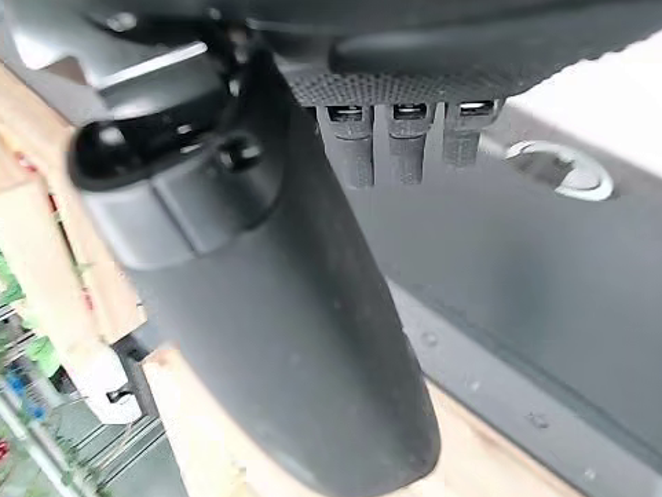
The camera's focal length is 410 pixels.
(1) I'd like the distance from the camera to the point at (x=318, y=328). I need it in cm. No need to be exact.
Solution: 7 cm.
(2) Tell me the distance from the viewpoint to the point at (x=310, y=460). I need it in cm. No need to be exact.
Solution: 8 cm.
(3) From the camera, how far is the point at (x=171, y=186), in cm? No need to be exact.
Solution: 5 cm.
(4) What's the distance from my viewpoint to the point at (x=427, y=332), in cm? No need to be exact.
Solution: 32 cm.
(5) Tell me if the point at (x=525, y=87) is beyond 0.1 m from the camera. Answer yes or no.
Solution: No.
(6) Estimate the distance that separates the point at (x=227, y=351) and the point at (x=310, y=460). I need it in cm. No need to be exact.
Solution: 3 cm.
